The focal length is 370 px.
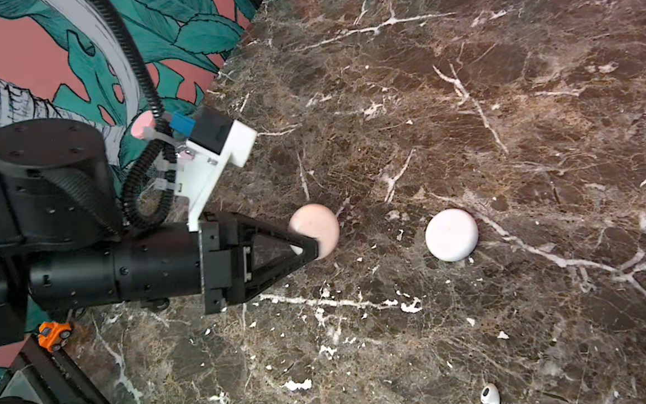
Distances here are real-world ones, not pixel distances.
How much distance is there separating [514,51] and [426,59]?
0.361 ft

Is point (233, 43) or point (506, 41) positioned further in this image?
point (233, 43)

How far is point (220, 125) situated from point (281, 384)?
0.246 m

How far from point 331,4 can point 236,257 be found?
1.786 ft

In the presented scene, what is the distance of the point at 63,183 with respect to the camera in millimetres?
223

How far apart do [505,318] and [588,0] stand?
1.185 feet

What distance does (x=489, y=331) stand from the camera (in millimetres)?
302

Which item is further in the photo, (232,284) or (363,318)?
(363,318)

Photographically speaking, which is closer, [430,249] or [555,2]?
[430,249]

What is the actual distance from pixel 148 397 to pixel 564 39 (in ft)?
2.054

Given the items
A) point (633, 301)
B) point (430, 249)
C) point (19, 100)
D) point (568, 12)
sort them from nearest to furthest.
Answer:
point (633, 301)
point (430, 249)
point (568, 12)
point (19, 100)

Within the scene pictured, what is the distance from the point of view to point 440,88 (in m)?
0.463

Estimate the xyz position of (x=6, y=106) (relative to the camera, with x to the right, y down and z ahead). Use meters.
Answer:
(-0.451, -0.126, 0.595)

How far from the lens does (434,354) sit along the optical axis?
1.038 feet

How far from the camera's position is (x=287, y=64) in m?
0.670

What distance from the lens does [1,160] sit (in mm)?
212

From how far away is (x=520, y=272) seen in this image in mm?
312

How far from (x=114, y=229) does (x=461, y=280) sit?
0.282 m

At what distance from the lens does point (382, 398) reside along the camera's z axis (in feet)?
1.054

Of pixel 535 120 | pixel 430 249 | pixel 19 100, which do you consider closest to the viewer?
pixel 430 249

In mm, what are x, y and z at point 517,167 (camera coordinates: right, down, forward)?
(197, -32, 361)

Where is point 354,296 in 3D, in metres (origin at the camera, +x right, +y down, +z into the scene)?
(0.035, 0.094, 0.386)

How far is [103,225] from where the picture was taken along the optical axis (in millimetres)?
252
